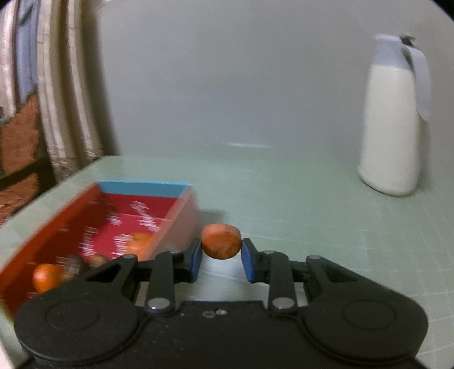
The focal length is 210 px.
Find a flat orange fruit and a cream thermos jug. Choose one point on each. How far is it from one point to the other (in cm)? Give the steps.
Flat orange fruit: pixel (220, 240), depth ≈ 13.0 cm
Cream thermos jug: pixel (393, 136), depth ≈ 23.6 cm
Offset in the image plane ≈ 28.9 cm
Depth offset = 23.6 - 13.0 = 10.6 cm
Distance = √(offset in the image plane² + depth offset²) = √(28.9² + 10.6²) = 30.8 cm
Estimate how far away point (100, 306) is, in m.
0.05
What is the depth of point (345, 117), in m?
0.37
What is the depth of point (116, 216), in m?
0.30
